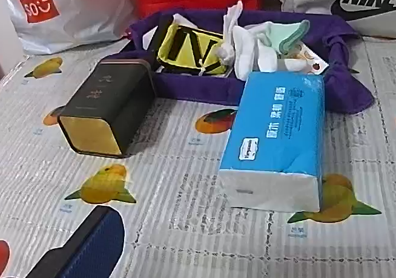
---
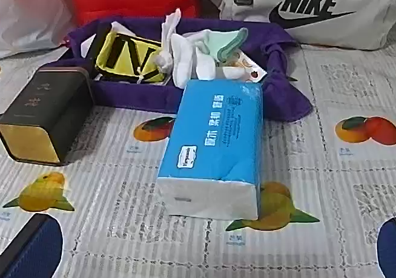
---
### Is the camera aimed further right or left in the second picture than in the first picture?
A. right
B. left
A.

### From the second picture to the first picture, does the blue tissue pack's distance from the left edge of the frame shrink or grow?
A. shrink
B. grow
B.

